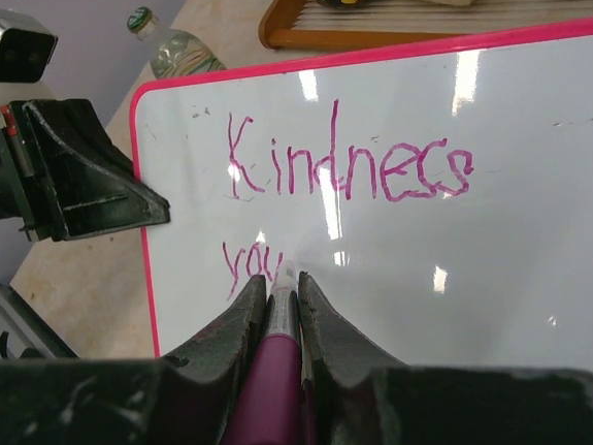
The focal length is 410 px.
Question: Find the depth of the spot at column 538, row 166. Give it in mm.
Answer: 155 millimetres

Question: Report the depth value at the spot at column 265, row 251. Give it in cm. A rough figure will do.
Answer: 24 centimetres

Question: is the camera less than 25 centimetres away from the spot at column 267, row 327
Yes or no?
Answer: yes

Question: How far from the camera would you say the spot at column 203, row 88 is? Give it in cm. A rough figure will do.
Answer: 25 centimetres

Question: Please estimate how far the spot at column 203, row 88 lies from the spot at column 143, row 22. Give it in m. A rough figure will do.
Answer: 0.19 metres

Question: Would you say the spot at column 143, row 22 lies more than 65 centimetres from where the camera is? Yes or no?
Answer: no

